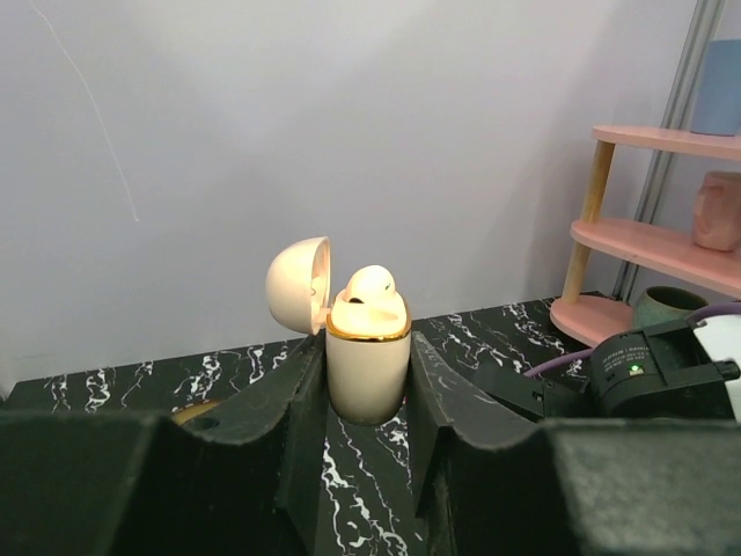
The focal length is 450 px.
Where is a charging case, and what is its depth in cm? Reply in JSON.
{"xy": [368, 336], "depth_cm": 11.0}
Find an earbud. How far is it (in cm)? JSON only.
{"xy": [372, 284], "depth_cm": 11.9}
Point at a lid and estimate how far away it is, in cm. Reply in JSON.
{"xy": [296, 284], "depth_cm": 11.1}
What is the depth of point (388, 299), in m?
0.12
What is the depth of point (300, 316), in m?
0.11
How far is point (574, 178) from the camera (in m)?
0.86
